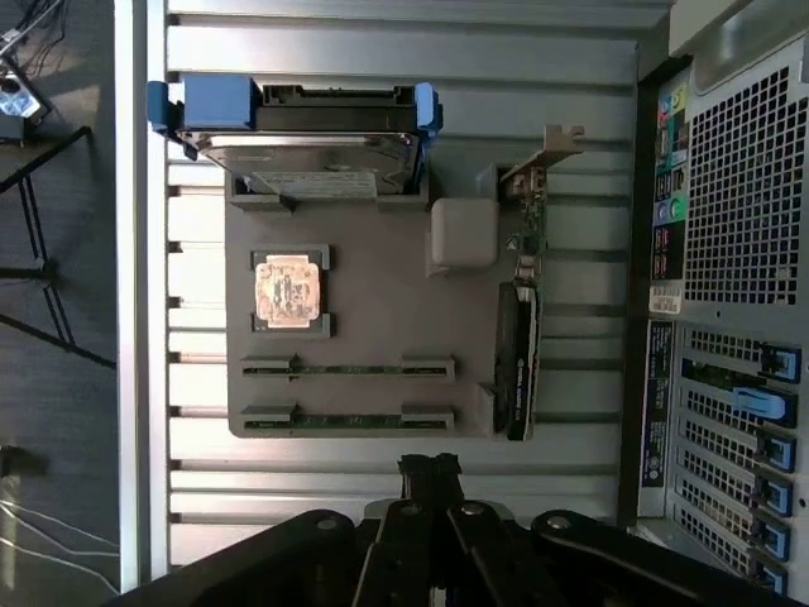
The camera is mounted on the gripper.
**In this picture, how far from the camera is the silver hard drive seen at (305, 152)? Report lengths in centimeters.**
Roughly 21.5 cm

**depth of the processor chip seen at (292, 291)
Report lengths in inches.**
Roughly 13.2 in

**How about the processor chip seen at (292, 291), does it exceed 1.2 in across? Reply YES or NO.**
YES

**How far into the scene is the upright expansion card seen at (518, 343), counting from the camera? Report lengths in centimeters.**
Roughly 28.1 cm

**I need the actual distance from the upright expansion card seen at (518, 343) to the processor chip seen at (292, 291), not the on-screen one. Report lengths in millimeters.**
Roughly 153 mm

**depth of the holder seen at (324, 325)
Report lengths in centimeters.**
Roughly 34.0 cm

